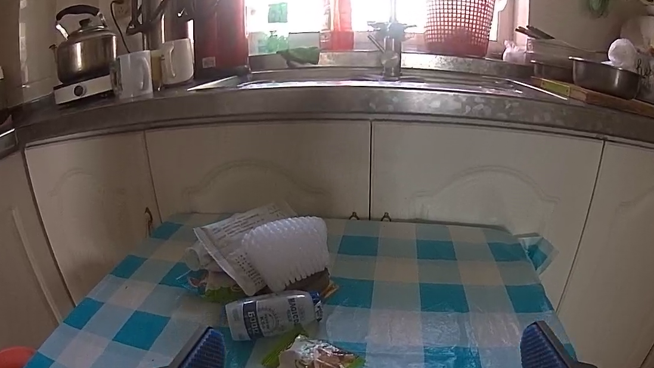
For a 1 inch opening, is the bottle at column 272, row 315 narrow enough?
No
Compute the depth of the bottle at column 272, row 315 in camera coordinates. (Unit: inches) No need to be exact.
13
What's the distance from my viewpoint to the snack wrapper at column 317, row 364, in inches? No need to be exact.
12
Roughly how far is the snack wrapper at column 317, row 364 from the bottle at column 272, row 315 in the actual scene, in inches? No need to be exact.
3
